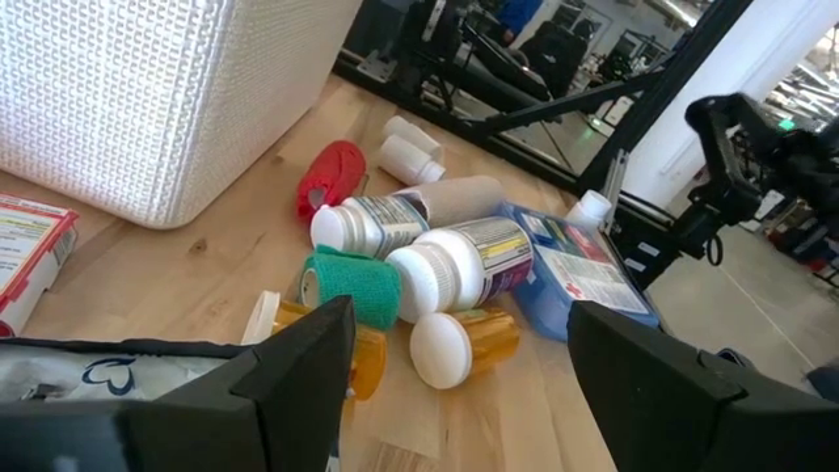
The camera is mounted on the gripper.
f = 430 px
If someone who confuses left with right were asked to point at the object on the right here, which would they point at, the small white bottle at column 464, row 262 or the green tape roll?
The green tape roll.
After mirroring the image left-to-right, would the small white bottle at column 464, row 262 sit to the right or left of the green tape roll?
Left.
